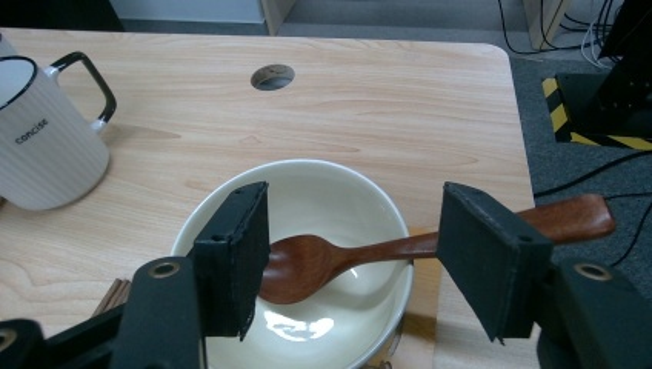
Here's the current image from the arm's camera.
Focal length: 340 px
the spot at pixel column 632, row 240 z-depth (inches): 32.8
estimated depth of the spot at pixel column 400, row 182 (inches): 10.5
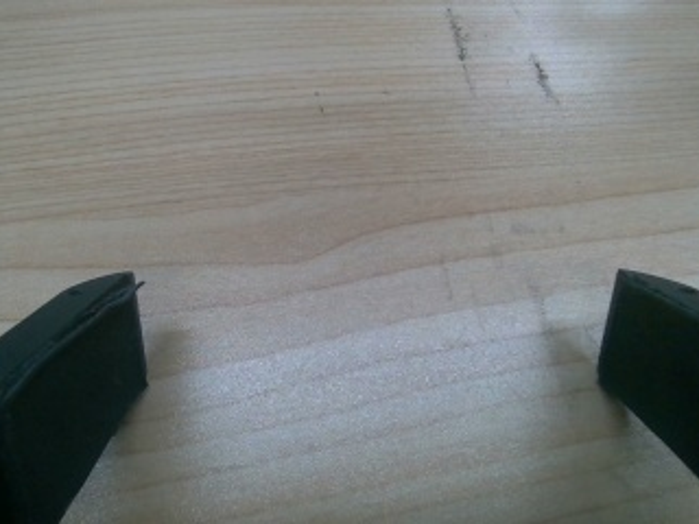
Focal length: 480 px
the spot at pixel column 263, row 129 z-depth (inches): 5.2
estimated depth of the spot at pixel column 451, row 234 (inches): 4.8
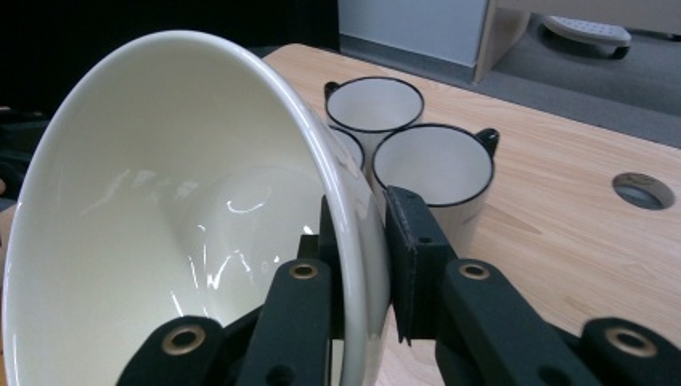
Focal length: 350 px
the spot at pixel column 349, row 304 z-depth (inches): 2.7
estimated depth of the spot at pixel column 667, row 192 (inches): 13.1
